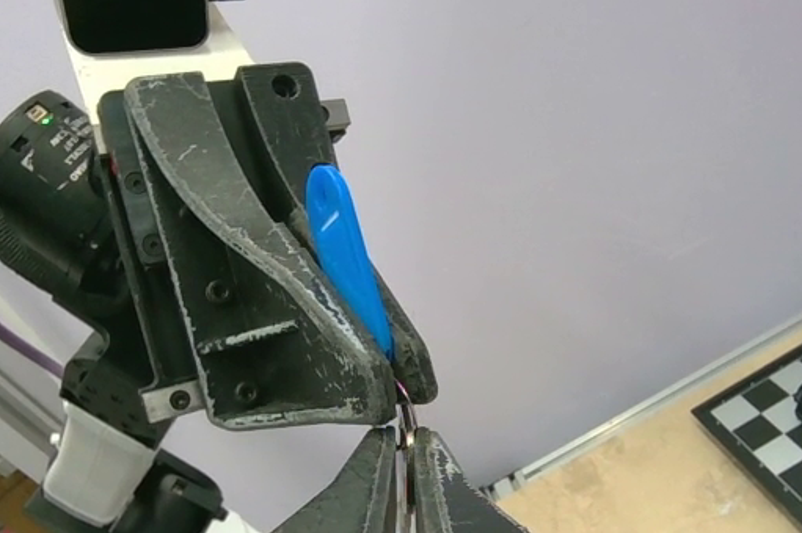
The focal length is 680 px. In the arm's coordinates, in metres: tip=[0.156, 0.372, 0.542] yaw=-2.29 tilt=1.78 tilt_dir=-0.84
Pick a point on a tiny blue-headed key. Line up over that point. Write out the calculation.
Tiny blue-headed key: at (331, 210)
Where the gripper would land: (402, 480)
Offset right in the picture ≈ 0.010 m, after correcting for the viewing angle (in raw pixels, the point is left of the landing spot)
Offset up in the picture ≈ 0.033 m
Picture right, in the arm's axes = (cos(yaw), sin(yaw)) = (cos(-2.29), sin(-2.29)) = (-0.659, -0.752)
Picture up, in the arm's axes = (-sin(yaw), cos(yaw)) = (0.752, -0.659)
Move = offset right · picture right + offset up · picture up = 0.010 · (-0.659, -0.752) + 0.033 · (0.752, -0.659) = (0.018, -0.029) m
Goal = tip + move = (0.156, 0.372) + (0.018, -0.029) = (0.174, 0.343) m
Distance to move = √(0.018² + (-0.029)²) = 0.034 m
Lined up before the move (within 0.02 m)? 0.034 ≥ 0.02, so no
